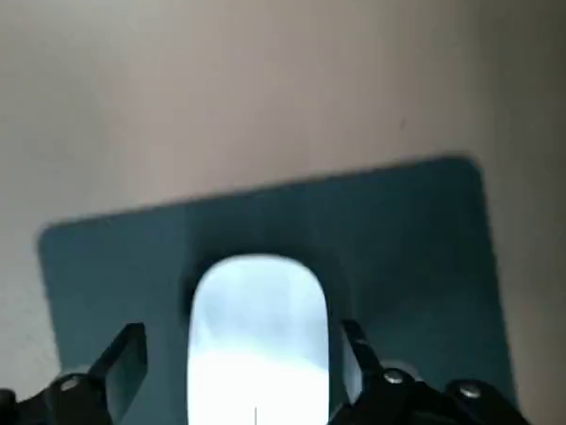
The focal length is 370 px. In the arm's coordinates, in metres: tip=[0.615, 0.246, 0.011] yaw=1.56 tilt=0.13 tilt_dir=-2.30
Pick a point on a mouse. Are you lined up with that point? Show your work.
Mouse: pixel (257, 331)
Going straight down, the gripper lands at: (245, 328)
Gap right in the image ≈ 0.007 m
Gap up in the image ≈ 0.005 m
Image right, in the arm's axes = (cos(yaw), sin(yaw)) = (cos(1.56), sin(1.56)) = (0.011, 1.000)
Image up, in the arm's axes = (-sin(yaw), cos(yaw)) = (-1.000, 0.011)
Move = gap right · image right + gap up · image up = 0.007 · (0.011, 1.000) + 0.005 · (-1.000, 0.011) = (-0.005, 0.007) m
Goal = tip + move = (0.615, 0.246) + (-0.005, 0.007) = (0.610, 0.253) m
Length of the move = √((-0.005)² + 0.007²) = 0.009 m
Lined up (within 0.02 m)? 0.009 < 0.02, so yes
